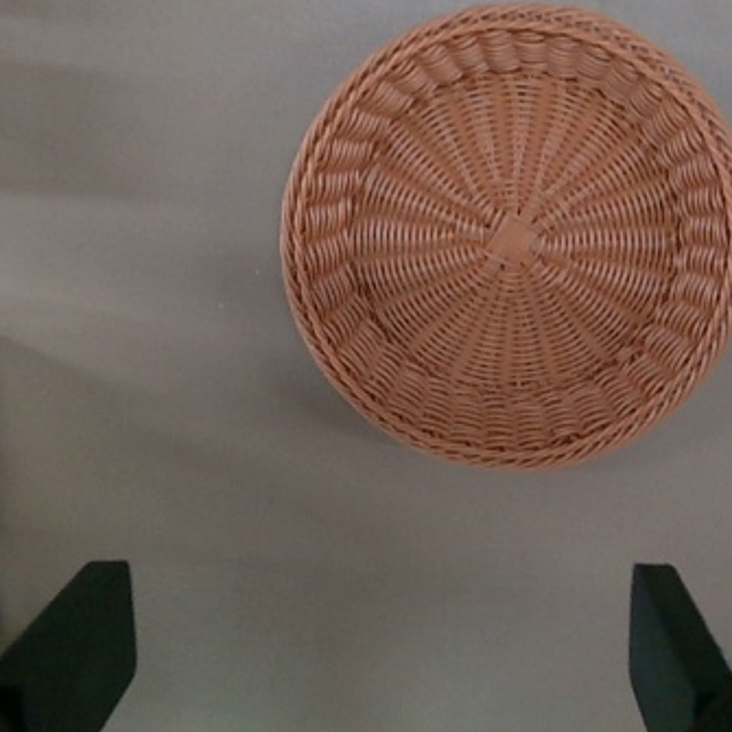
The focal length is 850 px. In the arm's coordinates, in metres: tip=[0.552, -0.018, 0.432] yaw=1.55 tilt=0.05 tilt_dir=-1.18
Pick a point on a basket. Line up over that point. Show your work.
Basket: at (516, 215)
Where the gripper would land: (457, 267)
Gap right in the picture ≈ 0.040 m
Gap up in the picture ≈ 0.035 m
Picture right, in the arm's axes = (cos(yaw), sin(yaw)) = (cos(1.55), sin(1.55)) = (0.021, 1.000)
Picture up, in the arm's axes = (-sin(yaw), cos(yaw)) = (-1.000, 0.021)
Move = gap right * picture right + gap up * picture up = 0.040 * (0.021, 1.000) + 0.035 * (-1.000, 0.021) = (-0.034, 0.041) m
Target = tip + move = (0.552, -0.018) + (-0.034, 0.041) = (0.518, 0.023) m
Distance to move = sqrt((-0.034)^2 + 0.041^2) = 0.053 m
Lined up to begin with (within 0.02 m)? 0.053 >= 0.02, so no
